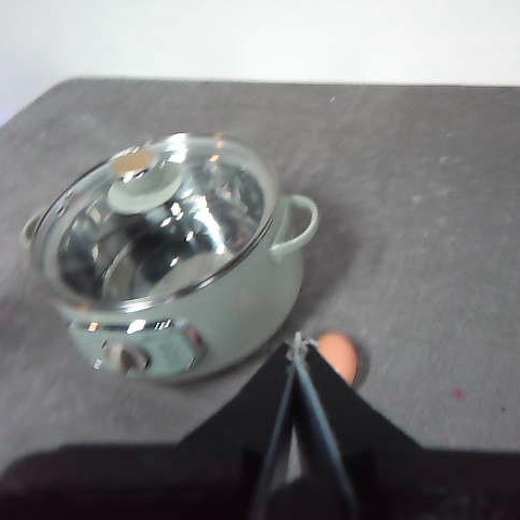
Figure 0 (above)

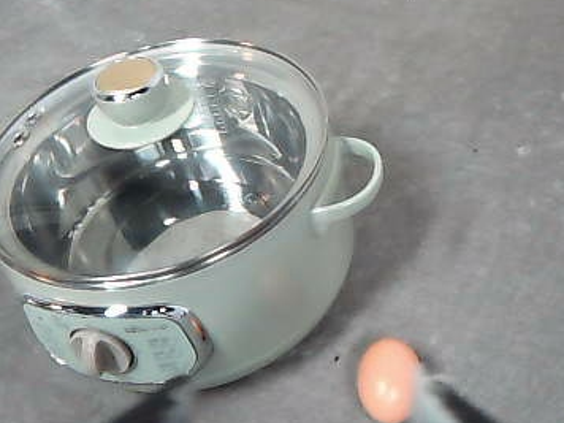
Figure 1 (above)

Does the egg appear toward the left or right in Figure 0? right
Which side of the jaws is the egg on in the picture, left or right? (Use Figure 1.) right
